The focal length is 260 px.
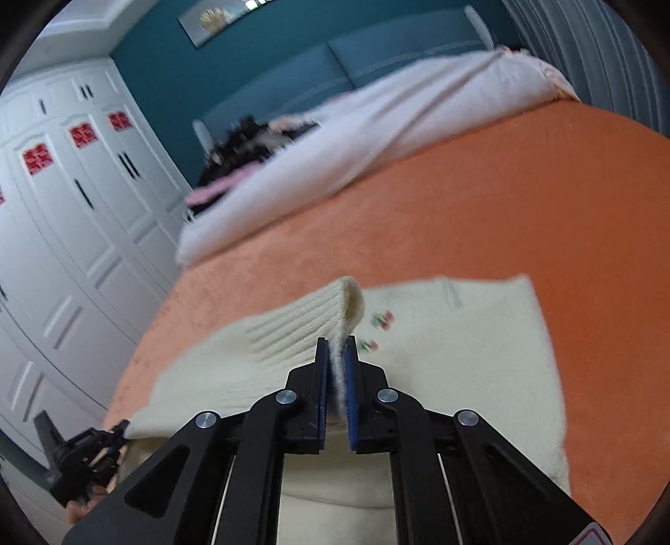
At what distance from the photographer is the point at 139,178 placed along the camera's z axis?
122.3 cm

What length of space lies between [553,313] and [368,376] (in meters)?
0.191

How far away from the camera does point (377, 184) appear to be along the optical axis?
556 millimetres

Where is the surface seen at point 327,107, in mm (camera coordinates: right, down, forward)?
(-52, -860, 1069)

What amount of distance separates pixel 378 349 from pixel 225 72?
70.99 inches

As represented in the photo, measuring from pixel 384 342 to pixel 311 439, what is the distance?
0.179 metres

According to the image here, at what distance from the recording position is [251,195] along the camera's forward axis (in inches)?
26.11

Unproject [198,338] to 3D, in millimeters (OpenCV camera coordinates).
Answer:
(-258, 100, 425)

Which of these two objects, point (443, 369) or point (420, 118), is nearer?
point (443, 369)

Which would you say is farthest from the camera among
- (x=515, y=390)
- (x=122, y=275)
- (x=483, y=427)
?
(x=122, y=275)

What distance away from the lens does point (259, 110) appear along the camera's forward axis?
1.232m

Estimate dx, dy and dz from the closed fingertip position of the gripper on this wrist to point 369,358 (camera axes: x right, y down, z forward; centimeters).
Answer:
(2.8, 3.1, 10.0)

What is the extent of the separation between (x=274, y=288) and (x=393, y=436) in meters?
0.379

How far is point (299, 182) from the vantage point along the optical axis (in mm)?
643

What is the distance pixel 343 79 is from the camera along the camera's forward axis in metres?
1.113

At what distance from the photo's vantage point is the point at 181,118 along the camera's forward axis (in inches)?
51.04

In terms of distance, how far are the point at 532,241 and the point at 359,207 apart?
0.338 meters

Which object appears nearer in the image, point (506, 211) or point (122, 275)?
point (506, 211)

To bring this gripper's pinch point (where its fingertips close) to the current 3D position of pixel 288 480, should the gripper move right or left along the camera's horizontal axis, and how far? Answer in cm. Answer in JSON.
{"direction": "left", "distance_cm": 4.2}

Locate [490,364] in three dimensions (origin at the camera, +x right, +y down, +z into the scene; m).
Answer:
(0.115, 0.061, 0.166)

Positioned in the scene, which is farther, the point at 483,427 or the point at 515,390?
the point at 515,390

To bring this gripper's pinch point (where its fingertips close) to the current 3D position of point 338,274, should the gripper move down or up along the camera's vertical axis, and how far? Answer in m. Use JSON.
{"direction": "up", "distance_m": 0.049}

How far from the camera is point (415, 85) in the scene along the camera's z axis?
2.047 feet

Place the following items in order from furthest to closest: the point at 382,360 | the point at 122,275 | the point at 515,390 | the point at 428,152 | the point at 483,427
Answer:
the point at 122,275 > the point at 428,152 > the point at 382,360 > the point at 515,390 > the point at 483,427

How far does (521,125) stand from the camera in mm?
496

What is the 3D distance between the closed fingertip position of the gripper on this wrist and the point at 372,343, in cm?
11.8

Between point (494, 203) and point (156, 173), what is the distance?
193.8 centimetres
